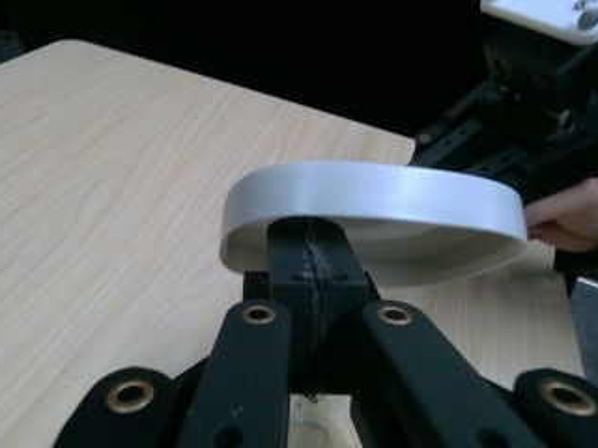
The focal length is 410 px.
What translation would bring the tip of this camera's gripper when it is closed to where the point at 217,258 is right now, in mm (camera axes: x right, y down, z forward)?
(-58, 17, 170)

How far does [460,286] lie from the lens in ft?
1.003

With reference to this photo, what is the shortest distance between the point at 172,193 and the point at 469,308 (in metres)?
0.240

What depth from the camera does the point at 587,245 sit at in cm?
26.4

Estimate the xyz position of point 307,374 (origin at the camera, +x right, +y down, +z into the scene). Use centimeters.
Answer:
(0.1, 3.0, 8.1)

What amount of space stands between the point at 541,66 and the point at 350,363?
0.551 feet

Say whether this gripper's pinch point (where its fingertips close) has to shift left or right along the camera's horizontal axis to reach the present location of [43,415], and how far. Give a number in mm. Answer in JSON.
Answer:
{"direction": "left", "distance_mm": 128}

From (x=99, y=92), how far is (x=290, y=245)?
0.412m

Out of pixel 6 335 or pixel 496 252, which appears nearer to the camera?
pixel 496 252

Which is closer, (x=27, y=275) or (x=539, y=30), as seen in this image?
(x=539, y=30)

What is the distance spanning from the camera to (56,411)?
0.637 feet

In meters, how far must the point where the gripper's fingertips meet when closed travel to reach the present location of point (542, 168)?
0.141

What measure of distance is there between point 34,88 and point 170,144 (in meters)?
0.177

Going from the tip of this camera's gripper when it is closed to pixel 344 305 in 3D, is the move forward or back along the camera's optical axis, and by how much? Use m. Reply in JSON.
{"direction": "back", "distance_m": 0.034}

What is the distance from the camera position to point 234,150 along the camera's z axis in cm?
38.1

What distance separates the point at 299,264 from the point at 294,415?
6.25 inches

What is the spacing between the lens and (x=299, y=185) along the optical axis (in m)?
0.096

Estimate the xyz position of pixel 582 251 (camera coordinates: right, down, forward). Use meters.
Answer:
(0.180, 0.017, 0.273)

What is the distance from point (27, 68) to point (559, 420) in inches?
21.53

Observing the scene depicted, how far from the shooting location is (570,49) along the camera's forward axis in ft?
0.587

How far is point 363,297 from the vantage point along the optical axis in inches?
3.19

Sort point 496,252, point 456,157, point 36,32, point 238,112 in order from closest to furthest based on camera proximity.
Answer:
1. point 496,252
2. point 456,157
3. point 238,112
4. point 36,32

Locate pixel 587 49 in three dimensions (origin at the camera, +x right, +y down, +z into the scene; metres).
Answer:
(0.119, -0.072, 0.177)

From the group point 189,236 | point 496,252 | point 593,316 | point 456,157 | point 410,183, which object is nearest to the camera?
point 410,183

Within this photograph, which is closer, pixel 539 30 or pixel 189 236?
pixel 539 30

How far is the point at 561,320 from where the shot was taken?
0.302 m

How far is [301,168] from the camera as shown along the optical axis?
96mm
